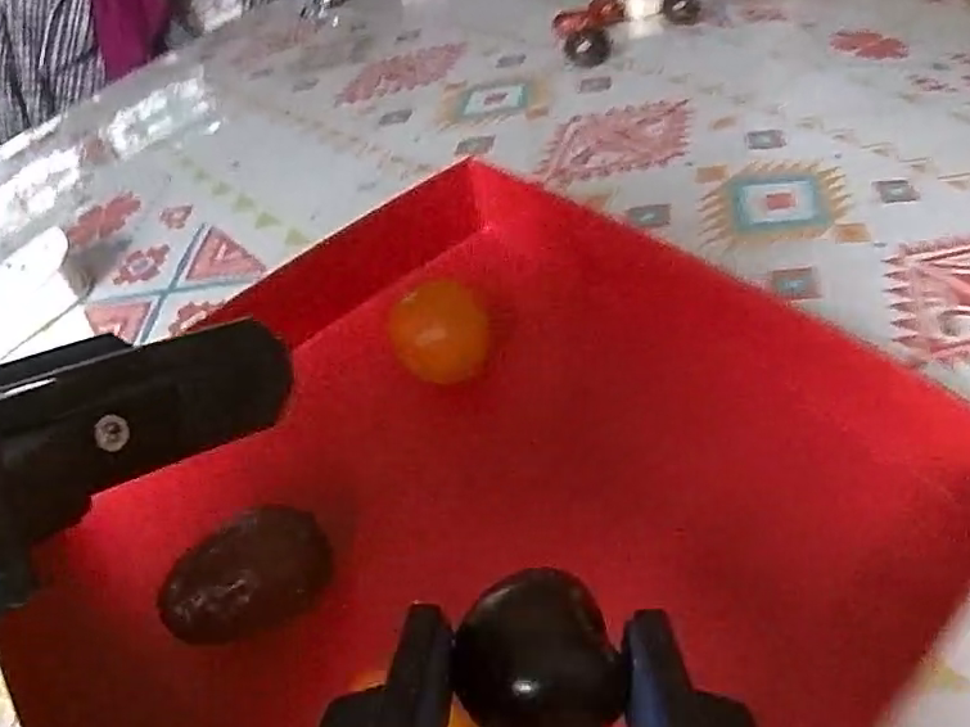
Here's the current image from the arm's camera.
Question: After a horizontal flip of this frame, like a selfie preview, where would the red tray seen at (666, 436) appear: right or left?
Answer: Left.

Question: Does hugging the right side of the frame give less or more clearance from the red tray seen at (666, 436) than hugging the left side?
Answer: Less.

